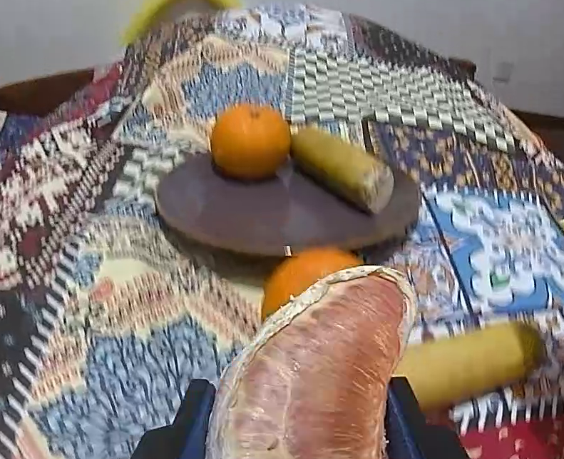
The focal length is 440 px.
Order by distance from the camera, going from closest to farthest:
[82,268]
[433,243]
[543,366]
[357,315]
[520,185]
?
[357,315] → [543,366] → [82,268] → [433,243] → [520,185]

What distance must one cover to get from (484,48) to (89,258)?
1743 mm

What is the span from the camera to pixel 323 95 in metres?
0.487

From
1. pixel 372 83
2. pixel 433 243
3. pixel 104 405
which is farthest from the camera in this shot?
pixel 372 83

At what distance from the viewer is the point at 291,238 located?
285 millimetres

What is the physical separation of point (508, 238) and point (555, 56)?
1799 millimetres

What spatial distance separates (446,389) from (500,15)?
1.725 metres

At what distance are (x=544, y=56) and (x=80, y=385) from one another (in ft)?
6.621

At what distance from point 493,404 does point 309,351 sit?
151 mm

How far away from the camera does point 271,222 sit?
30.6 centimetres

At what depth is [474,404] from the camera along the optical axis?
198mm

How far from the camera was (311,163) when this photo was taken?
13.74 inches

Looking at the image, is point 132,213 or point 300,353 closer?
point 300,353

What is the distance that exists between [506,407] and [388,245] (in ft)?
0.434

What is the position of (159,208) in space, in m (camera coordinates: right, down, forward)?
(-0.082, -0.015, 0.285)

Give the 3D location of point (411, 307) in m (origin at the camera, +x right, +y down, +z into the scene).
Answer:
(0.039, 0.023, 0.129)

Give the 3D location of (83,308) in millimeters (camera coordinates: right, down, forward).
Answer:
(-114, 43, 230)

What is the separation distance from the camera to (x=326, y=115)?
17.35 inches

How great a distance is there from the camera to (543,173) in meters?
0.386

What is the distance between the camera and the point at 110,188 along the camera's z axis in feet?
1.067

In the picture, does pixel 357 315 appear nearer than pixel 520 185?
Yes

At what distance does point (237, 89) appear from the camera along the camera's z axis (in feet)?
1.613

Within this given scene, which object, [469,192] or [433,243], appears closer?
[433,243]
